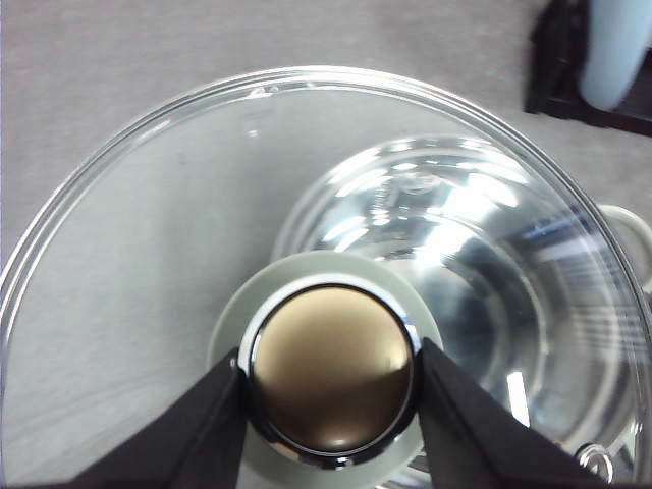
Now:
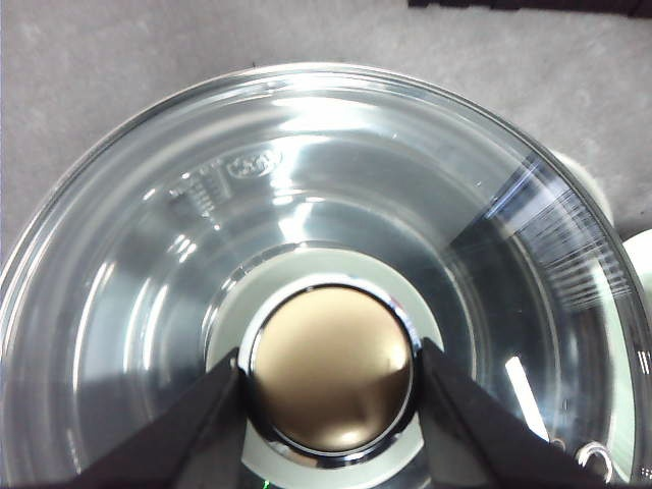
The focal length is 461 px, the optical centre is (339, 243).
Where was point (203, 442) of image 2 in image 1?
on the gripper
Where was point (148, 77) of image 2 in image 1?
[333, 125]
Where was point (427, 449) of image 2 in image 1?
on the gripper
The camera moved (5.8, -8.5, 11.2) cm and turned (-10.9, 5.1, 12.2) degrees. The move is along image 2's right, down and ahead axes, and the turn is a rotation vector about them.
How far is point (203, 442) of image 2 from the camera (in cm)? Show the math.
Match in image 1: it moves with the camera, so can't triangulate
Depth by eye: about 8.0 cm
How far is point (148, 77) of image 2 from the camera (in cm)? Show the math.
Match in image 1: (333, 125)
Lens distortion: small
With the camera's turn undone = (333, 125) rotated by (10.9, -5.1, -12.2) degrees = (253, 34)
Disparity in x = 253 - 148 = 105 px
Pixels from centre = 253 - 339 = -86 px
Depth = (focal length * move right - pixels from centre * move ahead) / disparity = (461 * 5.8 - (-86) * 11.2) / 105 = (2673.8 - (-963.2)) / 105 = 3637 / 105 = 34.6 cm
